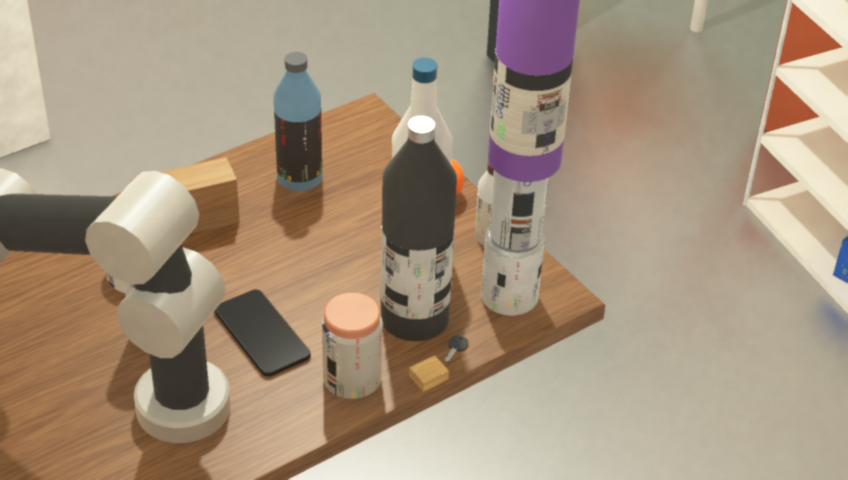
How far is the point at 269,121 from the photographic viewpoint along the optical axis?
333.3 cm

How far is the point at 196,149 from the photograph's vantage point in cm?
325.7

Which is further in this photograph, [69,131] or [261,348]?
[69,131]

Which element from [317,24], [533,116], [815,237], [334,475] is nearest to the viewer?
[533,116]

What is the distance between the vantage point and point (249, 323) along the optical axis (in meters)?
1.967

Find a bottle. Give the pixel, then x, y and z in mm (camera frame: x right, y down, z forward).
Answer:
(298, 126), at (-168, -152, 2094)

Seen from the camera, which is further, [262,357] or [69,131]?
[69,131]

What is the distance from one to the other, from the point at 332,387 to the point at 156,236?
1.126 ft

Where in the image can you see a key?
(456, 346)

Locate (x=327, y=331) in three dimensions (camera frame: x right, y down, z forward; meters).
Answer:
(-0.113, 0.107, 1.831)

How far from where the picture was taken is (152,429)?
1.822 metres

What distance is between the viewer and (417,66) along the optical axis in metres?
1.885

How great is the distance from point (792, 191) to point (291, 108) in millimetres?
1448

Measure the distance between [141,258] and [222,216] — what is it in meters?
0.459

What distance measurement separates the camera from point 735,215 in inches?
124.06

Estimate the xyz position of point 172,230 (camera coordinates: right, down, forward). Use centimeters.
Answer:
(-26.8, -1.0, 166.5)

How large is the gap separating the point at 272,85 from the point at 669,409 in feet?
3.931

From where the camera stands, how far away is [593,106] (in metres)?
3.405

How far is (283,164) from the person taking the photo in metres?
2.148
